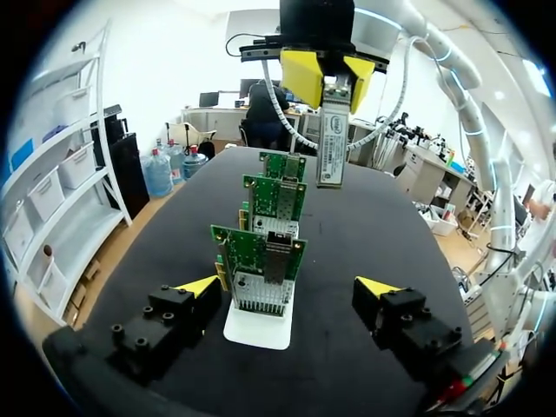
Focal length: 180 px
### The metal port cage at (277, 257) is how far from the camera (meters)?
0.111

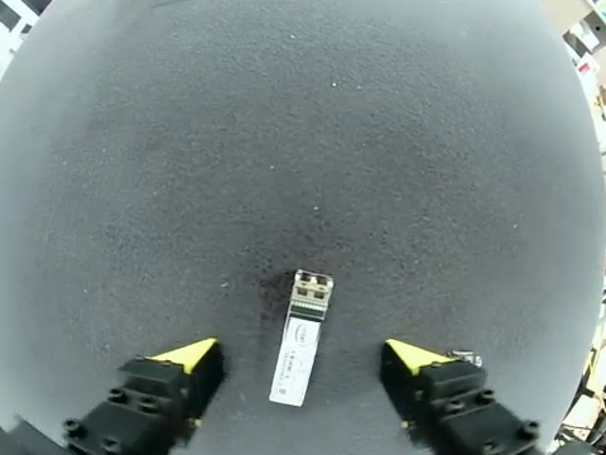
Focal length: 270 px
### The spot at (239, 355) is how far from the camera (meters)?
0.102

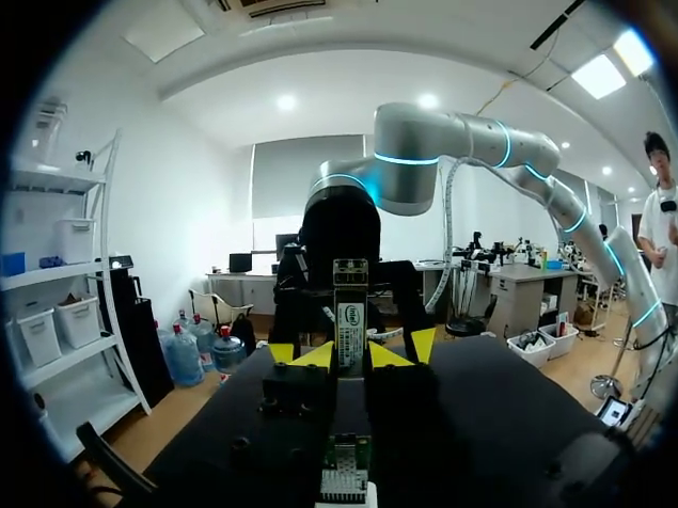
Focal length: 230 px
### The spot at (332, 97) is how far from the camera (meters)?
1.931

